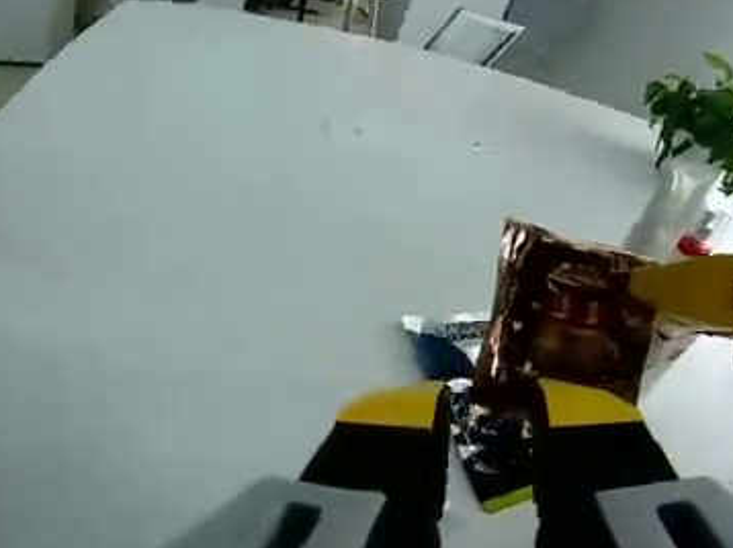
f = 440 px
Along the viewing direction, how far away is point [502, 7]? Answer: 254 cm.
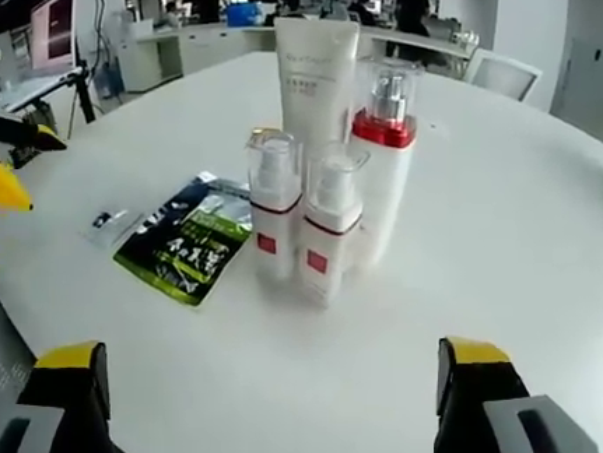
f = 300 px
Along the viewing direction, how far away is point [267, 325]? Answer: 21 cm.
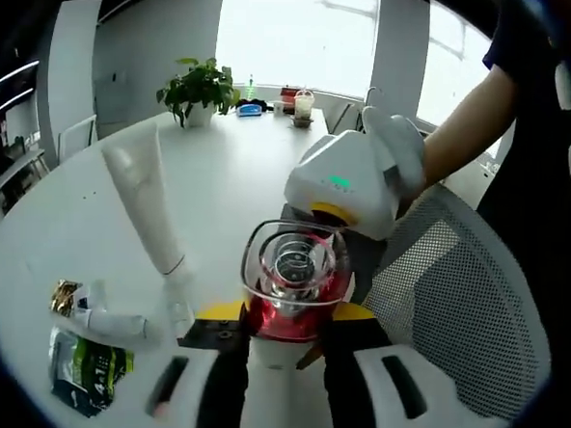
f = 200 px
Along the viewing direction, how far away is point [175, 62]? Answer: 172 cm.
